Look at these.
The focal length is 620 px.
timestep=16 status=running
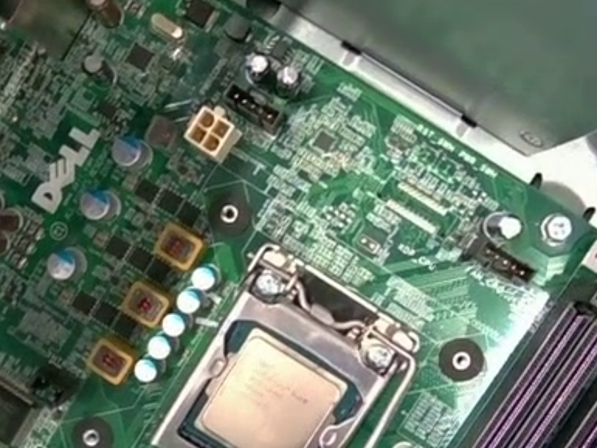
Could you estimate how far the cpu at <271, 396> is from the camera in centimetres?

16.3

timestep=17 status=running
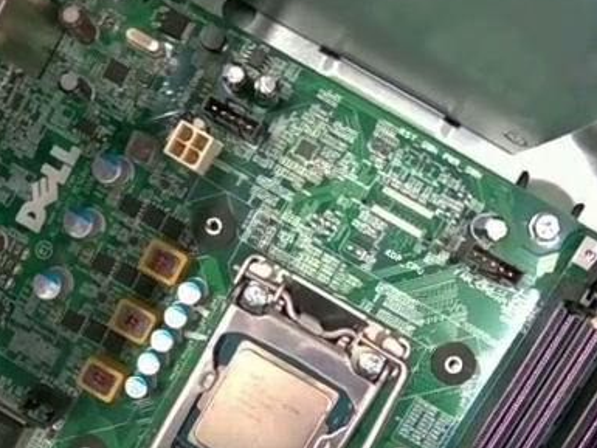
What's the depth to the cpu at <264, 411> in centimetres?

16.1

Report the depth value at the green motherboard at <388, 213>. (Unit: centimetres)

16.9

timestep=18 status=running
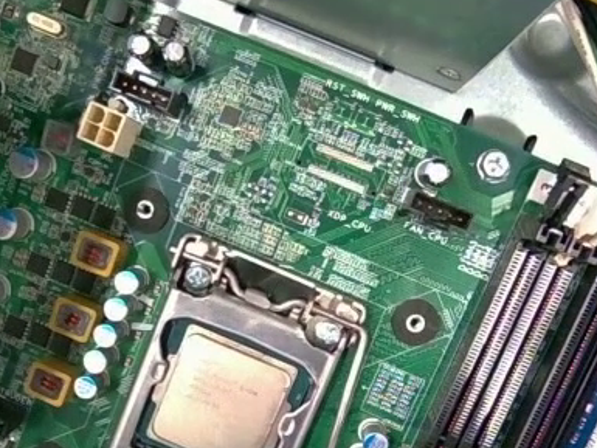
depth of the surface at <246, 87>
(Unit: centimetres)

15.9

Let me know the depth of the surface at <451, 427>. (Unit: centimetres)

15.1

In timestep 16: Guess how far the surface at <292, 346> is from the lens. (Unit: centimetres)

16.4

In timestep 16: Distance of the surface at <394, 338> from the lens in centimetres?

16.4

